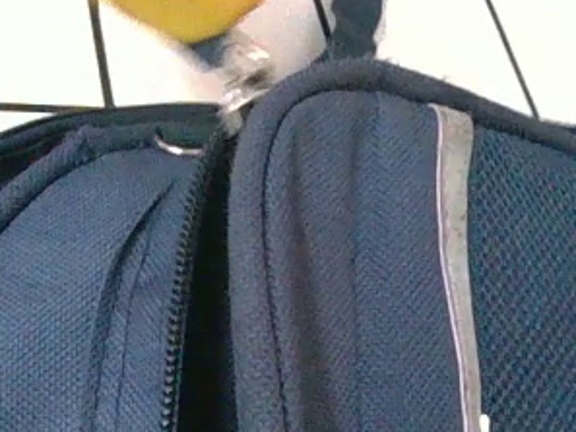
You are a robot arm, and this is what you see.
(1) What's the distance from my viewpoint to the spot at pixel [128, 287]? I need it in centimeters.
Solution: 13.0 centimeters
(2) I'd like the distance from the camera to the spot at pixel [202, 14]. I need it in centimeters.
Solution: 12.7 centimeters
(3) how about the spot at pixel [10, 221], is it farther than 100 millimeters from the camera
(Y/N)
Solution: Y
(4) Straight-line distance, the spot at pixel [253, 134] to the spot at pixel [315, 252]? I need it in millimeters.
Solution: 20 millimeters
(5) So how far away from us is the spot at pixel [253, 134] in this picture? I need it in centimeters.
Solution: 11.7 centimeters
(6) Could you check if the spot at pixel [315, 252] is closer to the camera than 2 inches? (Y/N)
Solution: N
